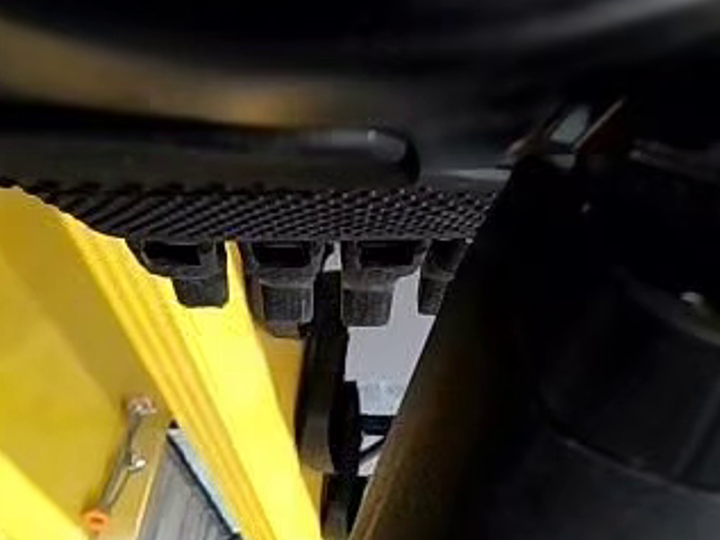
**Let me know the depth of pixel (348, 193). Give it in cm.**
Roughly 8.0 centimeters.

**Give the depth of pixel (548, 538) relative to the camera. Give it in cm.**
Maybe 6.4 centimeters.

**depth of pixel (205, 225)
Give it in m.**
That's 0.093 meters.

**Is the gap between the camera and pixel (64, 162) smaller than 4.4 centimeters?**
Nope.

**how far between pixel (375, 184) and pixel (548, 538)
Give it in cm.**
Estimated: 3.8 centimeters.

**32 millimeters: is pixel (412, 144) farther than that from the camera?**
Yep.

